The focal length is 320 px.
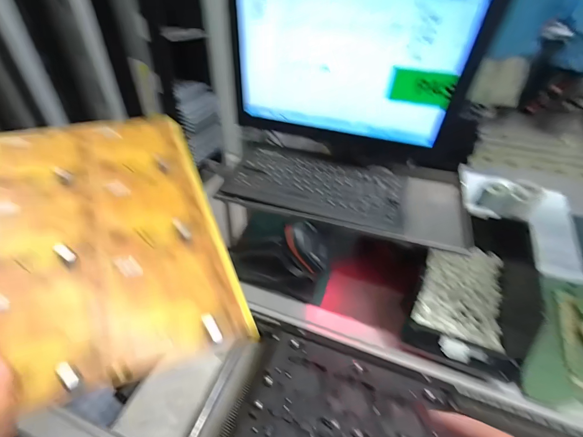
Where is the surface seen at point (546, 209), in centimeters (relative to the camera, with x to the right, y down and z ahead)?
(50.8, -1.5, 68.3)

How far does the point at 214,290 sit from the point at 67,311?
0.078 metres

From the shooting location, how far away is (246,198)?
524mm

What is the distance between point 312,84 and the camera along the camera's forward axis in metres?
0.501

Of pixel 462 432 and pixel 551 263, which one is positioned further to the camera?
pixel 551 263

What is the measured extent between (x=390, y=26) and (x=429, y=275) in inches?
15.94

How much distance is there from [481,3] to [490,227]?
0.360 metres

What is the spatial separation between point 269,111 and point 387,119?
0.633 feet

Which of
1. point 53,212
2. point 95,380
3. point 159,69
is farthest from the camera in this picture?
point 159,69

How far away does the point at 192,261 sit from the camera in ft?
0.634

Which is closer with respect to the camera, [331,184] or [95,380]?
[95,380]

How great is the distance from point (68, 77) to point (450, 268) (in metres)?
0.888

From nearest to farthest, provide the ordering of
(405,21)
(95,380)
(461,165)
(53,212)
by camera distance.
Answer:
(95,380) → (53,212) → (405,21) → (461,165)

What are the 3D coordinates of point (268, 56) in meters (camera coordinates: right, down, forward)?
(-0.038, -0.248, 0.494)

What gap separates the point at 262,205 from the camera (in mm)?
522

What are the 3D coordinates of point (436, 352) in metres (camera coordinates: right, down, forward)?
(0.206, 0.194, 0.466)

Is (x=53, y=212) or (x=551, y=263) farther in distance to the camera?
(x=551, y=263)

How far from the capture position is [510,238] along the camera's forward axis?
1.792 feet

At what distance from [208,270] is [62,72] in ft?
2.459

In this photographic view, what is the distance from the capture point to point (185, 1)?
2.041 feet

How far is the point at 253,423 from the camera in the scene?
40.5 cm

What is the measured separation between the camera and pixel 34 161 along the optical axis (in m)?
0.217

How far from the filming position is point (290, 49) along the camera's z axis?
1.574ft
